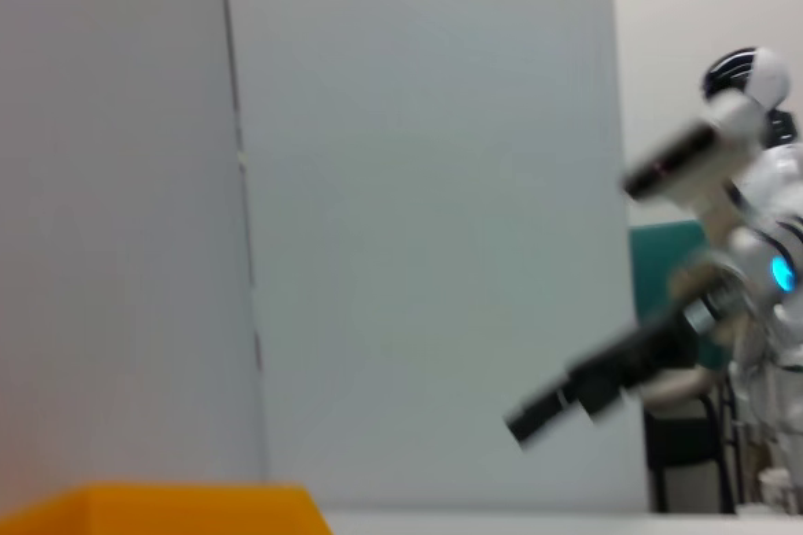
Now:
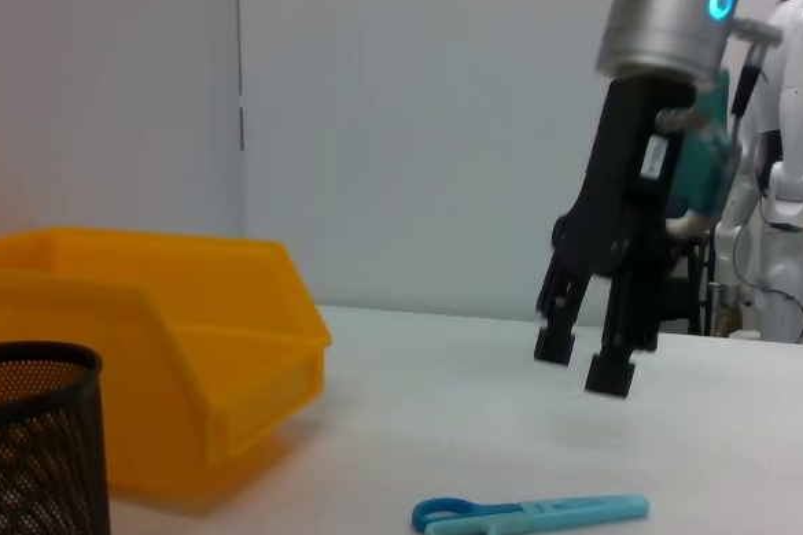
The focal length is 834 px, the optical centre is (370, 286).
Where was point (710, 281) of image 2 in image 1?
[733, 420]
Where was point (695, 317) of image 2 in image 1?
[722, 458]
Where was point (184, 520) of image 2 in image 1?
out of view
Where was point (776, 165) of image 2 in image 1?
[777, 308]
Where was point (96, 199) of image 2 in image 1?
[126, 444]
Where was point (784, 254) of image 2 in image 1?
[800, 395]
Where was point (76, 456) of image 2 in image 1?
out of view
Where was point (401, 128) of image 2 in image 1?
[406, 335]
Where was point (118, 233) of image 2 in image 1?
[149, 486]
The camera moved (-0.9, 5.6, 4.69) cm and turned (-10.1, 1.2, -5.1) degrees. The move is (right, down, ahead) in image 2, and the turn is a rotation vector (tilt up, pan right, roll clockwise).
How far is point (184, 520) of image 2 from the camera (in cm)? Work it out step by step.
Match in image 1: out of view, so can't triangulate
Estimated depth ≈ 41.9 cm
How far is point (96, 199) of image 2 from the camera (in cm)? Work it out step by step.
Match in image 1: (126, 444)
Lens distortion: small
Corrected for the turn = (126, 444) rotated by (10.1, -1.2, 5.1) degrees = (104, 273)
Shift in y = 273 - 199 = 74 px
Pixels from centre = 273 - 286 = -13 px
Depth = (focal length * move down - pixels from centre * move ahead) / shift = (834 * 5.6 - (-13) * 4.69) / 74 = (4670.4 - (-60.97)) / 74 = 4731.37 / 74 = 63.9 cm
